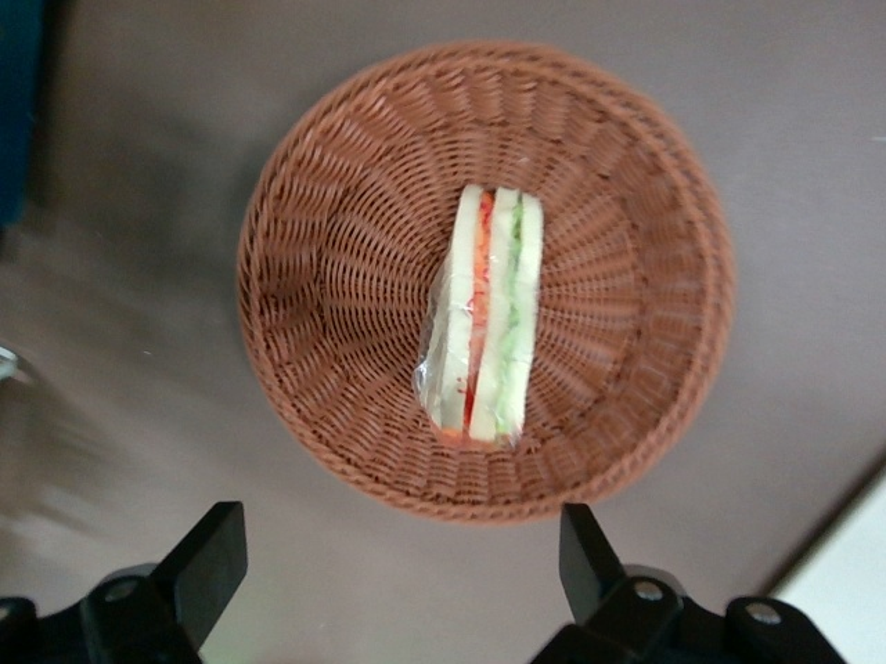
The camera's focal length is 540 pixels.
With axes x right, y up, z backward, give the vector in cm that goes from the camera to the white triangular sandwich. (1.8, 1.3, -28.5)
